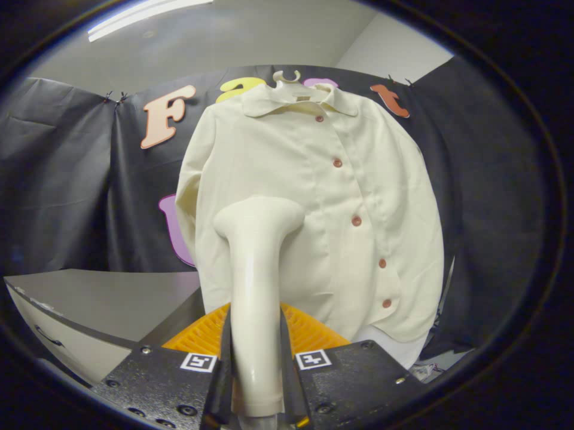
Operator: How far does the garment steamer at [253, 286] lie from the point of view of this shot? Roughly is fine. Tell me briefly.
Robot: 12 cm or so.
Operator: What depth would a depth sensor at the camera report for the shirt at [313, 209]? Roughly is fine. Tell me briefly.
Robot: About 26 cm from the camera.
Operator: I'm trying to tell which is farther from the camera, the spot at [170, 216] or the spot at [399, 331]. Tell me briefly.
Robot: It would be the spot at [170, 216].
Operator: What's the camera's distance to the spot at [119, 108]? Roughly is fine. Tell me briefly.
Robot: That's 57 cm.
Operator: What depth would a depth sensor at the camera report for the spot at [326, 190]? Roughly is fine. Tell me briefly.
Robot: Around 27 cm.
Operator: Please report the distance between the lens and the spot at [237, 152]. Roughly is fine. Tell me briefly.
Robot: Approximately 27 cm.
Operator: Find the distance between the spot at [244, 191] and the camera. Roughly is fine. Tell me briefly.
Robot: Its depth is about 26 cm.
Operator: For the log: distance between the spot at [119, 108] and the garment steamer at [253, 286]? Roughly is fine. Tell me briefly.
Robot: Somewhere around 118 cm.
